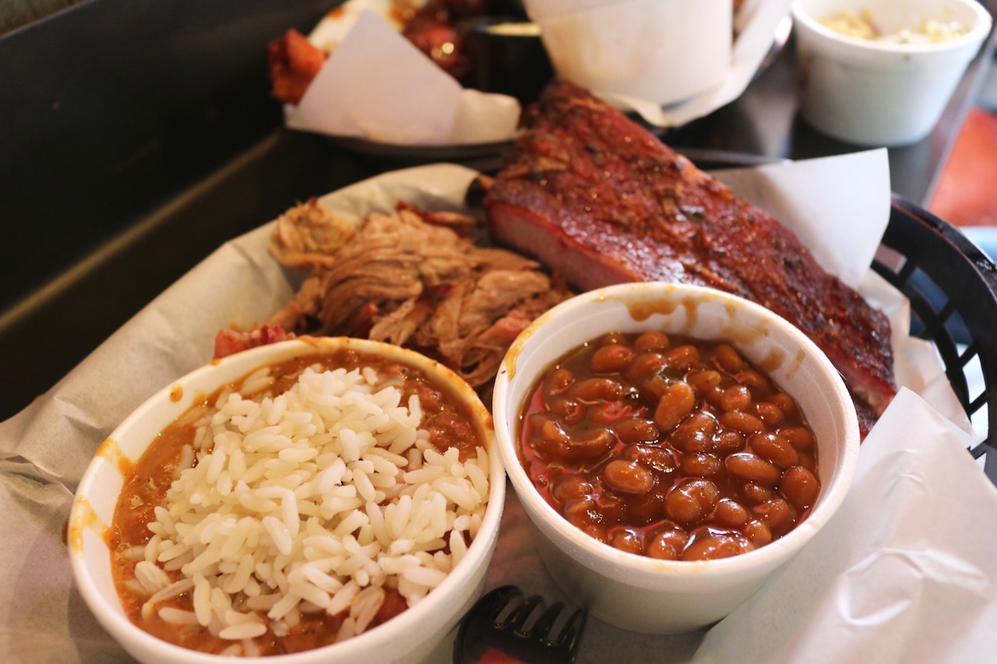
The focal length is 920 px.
The camera is separated from the white napkin at pixel x=396, y=95 by 38.8 cm.
The distance between the camera and the bowl of baked beans at pixel x=672, y=450 comes out to 25.4 cm.
The camera sees pixel x=265, y=296 at a depth of 34.1 cm.
